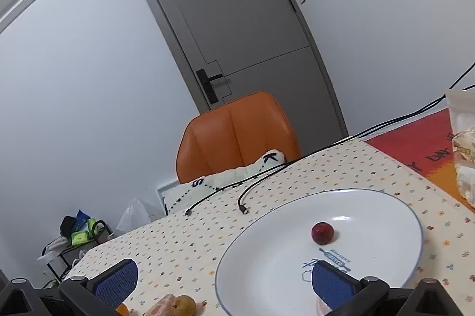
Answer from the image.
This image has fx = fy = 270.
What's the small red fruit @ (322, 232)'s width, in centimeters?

2.6

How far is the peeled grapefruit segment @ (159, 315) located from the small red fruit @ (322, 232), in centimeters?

20.1

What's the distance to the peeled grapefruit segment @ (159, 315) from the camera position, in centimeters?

27.6

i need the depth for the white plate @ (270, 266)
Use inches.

11.7

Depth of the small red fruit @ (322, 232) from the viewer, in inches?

11.2

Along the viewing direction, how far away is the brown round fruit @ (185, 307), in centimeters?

27.5

